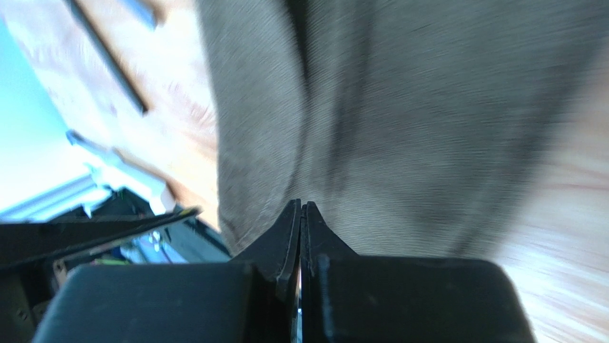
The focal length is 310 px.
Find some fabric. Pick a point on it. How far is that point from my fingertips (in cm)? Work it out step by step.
Where the fingertips would meet: at (299, 205), depth ≈ 14.9 cm
Fabric: at (392, 100), depth ≈ 12.3 cm
Ahead = object depth - fingertip depth = 12.3 - 14.9 = -2.6 cm
Right of the fingertips ≈ 3.7 cm
Down from the fingertips ≈ -4.5 cm
Total distance = √(ahead² + right² + down²) = √((-2.6)² + 3.7² + (-4.5)²) = 6.4 cm
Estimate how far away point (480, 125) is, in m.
0.106
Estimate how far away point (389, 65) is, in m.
0.116
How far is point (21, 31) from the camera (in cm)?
46.9
